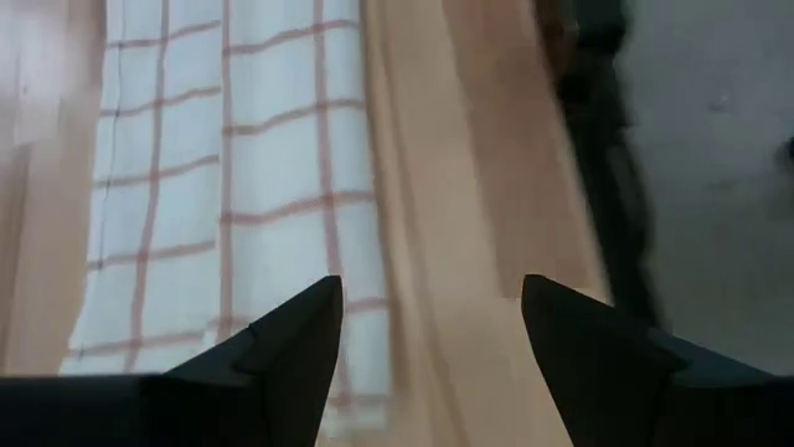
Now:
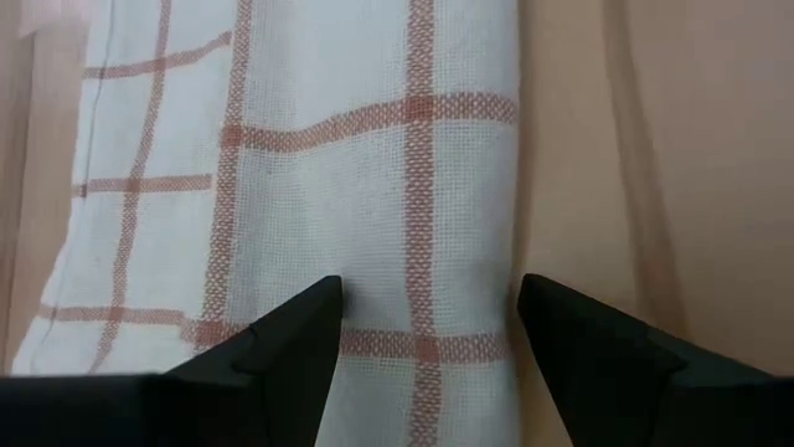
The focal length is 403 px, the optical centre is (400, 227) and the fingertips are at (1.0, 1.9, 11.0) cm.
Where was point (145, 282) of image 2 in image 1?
[156, 321]
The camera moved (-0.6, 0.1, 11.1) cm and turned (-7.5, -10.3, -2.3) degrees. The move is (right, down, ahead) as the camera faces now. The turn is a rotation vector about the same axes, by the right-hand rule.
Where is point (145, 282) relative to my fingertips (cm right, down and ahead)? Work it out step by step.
Same point in image 1: (156, 321)
Lens distortion: small
Without the rotation = (156, 321) rotated by (7.5, 10.3, 2.3) degrees = (248, 254)
Disparity in x = 248 - 145 = 103 px
Pixels from centre = 248 - 400 = -152 px
Depth = (focal length · move right - pixels from centre · move ahead) / disparity = (403 · (-0.6) - (-152) · 11.1) / 103 = (-241.8 - (-1687.2)) / 103 = 1445.4 / 103 = 14.0 cm
Right of the camera = (x - centre x) · depth / focal length = (145 - 400) · 14.0 / 403 = -8.9 cm
Down from the camera = (y - centre y) · depth / focal length = (282 - 227) · 14.0 / 403 = 1.9 cm
From the fingertips = (right, down, depth) - fingertips = (-8.9, 1.9, 14.0) - (1.0, 1.9, 11.0) = (-9.9, 0.0, 3.0) cm
If I closed now, would that point be between the fingertips? no
